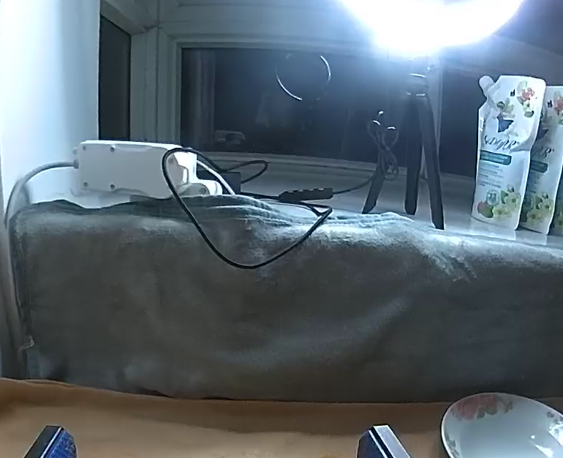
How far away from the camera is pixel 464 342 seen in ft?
1.396

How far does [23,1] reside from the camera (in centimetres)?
40.3

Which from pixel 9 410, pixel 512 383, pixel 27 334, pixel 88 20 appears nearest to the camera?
pixel 9 410

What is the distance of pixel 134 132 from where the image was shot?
1.072 metres

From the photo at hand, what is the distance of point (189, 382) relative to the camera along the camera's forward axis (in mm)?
412

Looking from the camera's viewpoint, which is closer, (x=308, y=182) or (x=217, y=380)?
(x=217, y=380)

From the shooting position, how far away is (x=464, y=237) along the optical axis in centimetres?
43.8

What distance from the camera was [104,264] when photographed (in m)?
0.407

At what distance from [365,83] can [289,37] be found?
23.0cm

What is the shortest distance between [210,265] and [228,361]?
3.56 inches

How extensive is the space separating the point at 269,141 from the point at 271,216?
0.805 m

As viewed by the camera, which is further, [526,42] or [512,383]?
[526,42]

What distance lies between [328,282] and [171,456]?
21.4 centimetres

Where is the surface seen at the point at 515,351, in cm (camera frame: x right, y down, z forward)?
(26.4, 12.2, 43.9)

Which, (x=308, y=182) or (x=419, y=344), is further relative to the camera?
(x=308, y=182)

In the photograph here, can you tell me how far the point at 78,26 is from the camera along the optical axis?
0.567 meters

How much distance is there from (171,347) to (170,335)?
0.48 inches

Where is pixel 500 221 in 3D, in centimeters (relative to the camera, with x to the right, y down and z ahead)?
(32.0, -2.3, 60.4)

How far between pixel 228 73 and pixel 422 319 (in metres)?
0.919

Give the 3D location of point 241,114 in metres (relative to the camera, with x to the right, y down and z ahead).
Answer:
(-0.099, -0.306, 1.171)

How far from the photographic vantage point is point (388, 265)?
1.353ft

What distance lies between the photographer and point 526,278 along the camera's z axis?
0.422 metres

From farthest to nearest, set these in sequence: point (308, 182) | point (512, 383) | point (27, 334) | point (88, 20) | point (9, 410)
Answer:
point (308, 182) > point (88, 20) > point (512, 383) > point (27, 334) > point (9, 410)
